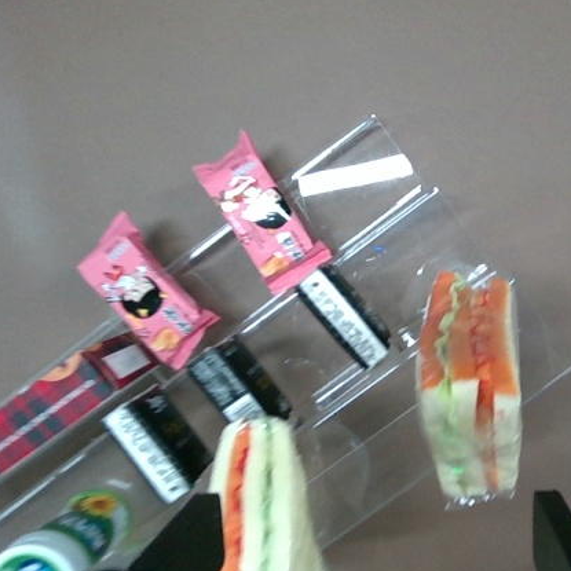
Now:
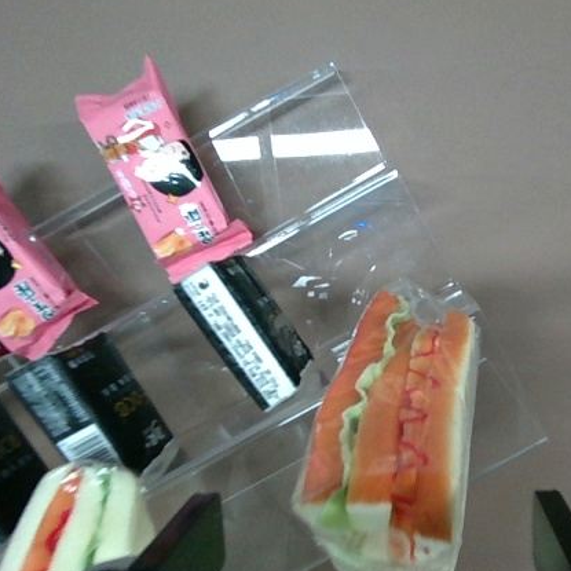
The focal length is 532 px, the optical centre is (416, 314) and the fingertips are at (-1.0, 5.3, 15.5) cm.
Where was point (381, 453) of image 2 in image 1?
[465, 358]
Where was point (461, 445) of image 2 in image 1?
[514, 349]
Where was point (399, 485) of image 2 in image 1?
[480, 373]
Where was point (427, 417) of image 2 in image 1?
[489, 338]
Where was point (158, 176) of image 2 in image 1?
[259, 216]
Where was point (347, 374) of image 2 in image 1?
[431, 323]
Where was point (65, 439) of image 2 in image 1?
[229, 406]
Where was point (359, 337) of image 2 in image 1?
[434, 302]
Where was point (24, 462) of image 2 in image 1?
[191, 436]
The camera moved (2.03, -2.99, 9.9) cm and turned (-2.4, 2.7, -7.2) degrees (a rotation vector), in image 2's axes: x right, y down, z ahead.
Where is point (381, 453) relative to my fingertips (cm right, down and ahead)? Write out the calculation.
Same point in image 1: (465, 358)
Lens distortion: small
With the camera's turn undone = (465, 358) rotated by (2.4, -2.7, 7.2) degrees = (435, 340)
Disparity in y = 340 − 453 = -113 px
Pixels from centre = 340 − 314 = 26 px
Depth = (focal length × move down − pixels from centre × move ahead) / disparity = (532 × (-2.99) − 26 × 9.9) / (-113) = (-1590.68 − 257.4) / (-113) = -1848.08 / (-113) = 16.4 cm
Right of the camera = (x − centre x) × depth / focal length = (381 − 416) × 16.4 / 532 = -1.1 cm
Down from the camera = (y − centre y) × depth / focal length = (453 − 314) × 16.4 / 532 = 4.3 cm
Offset = (right, down, depth) − fingertips = (-1.1, 4.3, 16.4) − (-1.0, 5.3, 15.5) = (-0.1, -1.0, 0.9) cm
Between the fingers? maybe
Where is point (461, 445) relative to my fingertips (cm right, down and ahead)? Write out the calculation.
Same point in image 1: (514, 349)
Lens distortion: small
With the camera's turn undone = (514, 349) rotated by (2.4, -2.7, 7.2) degrees = (484, 337)
Disparity in y = 337 − 445 = -108 px
Pixels from centre = 337 − 314 = 23 px
Depth = (focal length × move down − pixels from centre × move ahead) / disparity = (532 × (-2.99) − 23 × 9.9) / (-108) = (-1590.68 − 227.7) / (-108) = -1818.38 / (-108) = 16.8 cm
Right of the camera = (x − centre x) × depth / focal length = (461 − 416) × 16.8 / 532 = 1.4 cm
Down from the camera = (y − centre y) × depth / focal length = (445 − 314) × 16.8 / 532 = 4.1 cm
Offset = (right, down, depth) − fingertips = (1.4, 4.1, 16.8) − (-1.0, 5.3, 15.5) = (2.4, -1.2, 1.3) cm
Between the fingers? no
